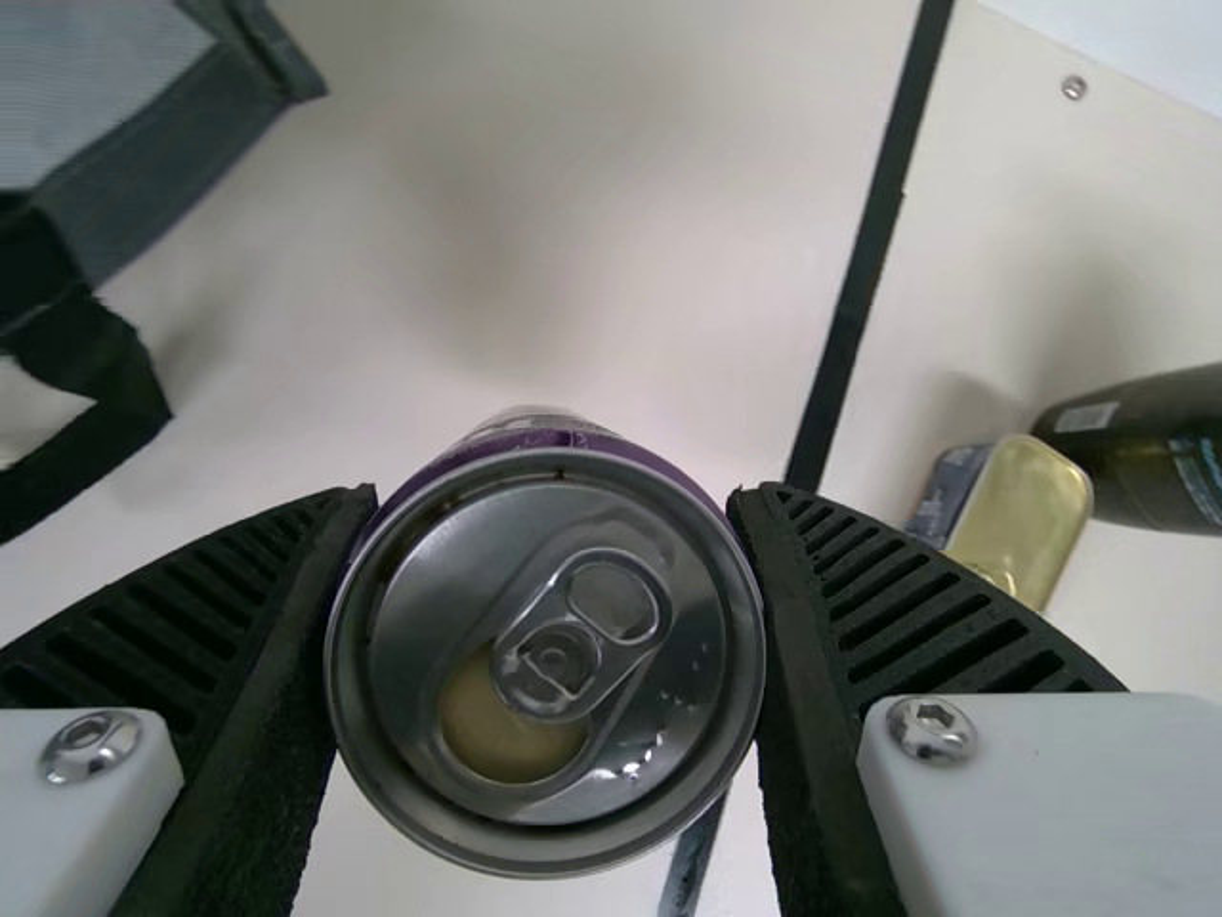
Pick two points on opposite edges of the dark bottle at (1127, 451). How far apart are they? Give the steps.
Actual span ≈ 6.5 cm
Endpoints: (1127, 383), (1127, 524)
Span in the image = 524 − 383 = 141 px
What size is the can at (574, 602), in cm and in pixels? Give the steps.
Actual span ≈ 5.7 cm
Endpoints: (447, 858), (649, 453)
Span in the image = √((649 − 447)² + (858 − 453)²) = 453 px
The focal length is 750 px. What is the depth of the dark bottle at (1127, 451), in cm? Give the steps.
Distance from the camera = focal length × actual span ÷ span in the image = 750 × 6.5 ÷ 141 = 34.6 cm
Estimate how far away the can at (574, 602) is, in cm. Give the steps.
Distance from the camera = focal length × actual span ÷ span in the image = 750 × 5.7 ÷ 453 = 9.4 cm
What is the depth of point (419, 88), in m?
0.343
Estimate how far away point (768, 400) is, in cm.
36.6
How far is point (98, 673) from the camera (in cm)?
7.7
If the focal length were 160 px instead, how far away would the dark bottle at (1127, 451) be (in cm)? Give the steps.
Distance from the camera = focal length × actual span ÷ span in the image = 160 × 6.5 ÷ 141 = 7.4 cm
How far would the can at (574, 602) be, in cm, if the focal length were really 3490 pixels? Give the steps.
Distance from the camera = focal length × actual span ÷ span in the image = 3490 × 5.7 ÷ 453 = 43.9 cm
